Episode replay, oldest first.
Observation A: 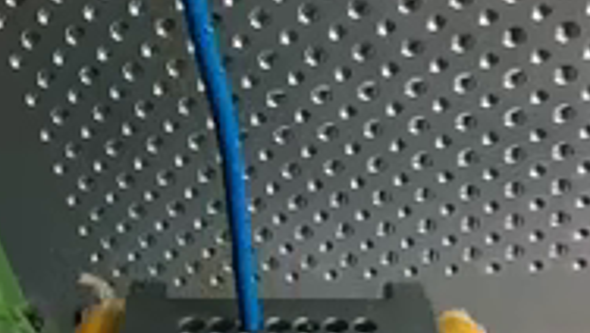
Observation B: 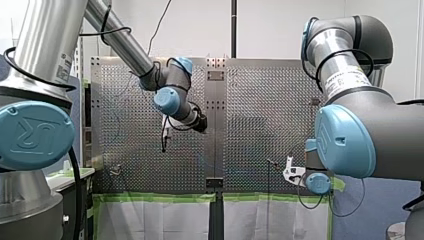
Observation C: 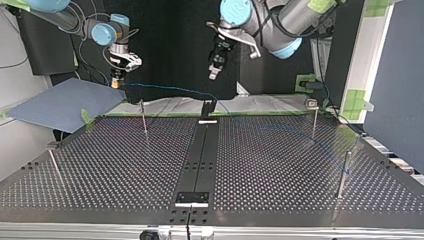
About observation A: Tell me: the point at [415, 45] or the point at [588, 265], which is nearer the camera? the point at [415, 45]
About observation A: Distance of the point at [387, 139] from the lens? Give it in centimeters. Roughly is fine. 42 cm
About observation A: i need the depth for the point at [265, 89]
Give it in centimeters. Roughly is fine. 41 cm
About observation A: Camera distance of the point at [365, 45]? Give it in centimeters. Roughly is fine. 40 cm
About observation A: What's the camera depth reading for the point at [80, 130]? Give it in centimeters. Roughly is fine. 43 cm
